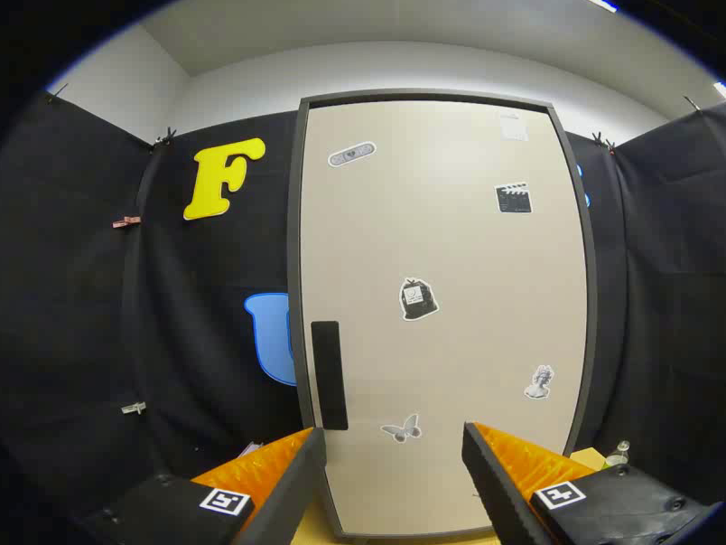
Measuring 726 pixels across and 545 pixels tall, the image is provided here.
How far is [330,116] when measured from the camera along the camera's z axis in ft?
1.26

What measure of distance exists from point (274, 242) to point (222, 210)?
21.5 centimetres

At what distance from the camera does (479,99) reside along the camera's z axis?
34.1 cm

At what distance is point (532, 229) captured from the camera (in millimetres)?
318

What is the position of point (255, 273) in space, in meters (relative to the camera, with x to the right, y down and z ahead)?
(-0.298, -0.003, 0.789)

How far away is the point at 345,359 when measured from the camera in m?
0.35

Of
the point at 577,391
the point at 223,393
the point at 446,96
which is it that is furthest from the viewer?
the point at 223,393

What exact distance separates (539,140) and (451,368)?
376 millimetres

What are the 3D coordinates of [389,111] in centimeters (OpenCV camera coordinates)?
(3.1, -26.9, 36.8)

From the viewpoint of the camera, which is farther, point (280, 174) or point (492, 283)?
point (280, 174)

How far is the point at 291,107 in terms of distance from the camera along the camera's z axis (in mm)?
856

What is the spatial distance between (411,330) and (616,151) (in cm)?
116.9

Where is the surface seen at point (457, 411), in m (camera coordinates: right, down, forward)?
(0.117, 0.200, 0.321)

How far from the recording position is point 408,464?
0.33 m

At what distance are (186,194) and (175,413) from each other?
2.595ft

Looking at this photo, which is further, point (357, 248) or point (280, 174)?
point (280, 174)

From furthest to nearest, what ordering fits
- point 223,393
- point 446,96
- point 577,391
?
point 223,393
point 446,96
point 577,391

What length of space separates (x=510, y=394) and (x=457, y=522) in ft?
1.05

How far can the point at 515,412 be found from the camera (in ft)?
1.00

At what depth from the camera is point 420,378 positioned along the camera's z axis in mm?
333

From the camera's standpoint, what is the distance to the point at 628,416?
59.6cm

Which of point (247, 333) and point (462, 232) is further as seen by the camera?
point (247, 333)

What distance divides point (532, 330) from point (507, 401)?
11.1 cm
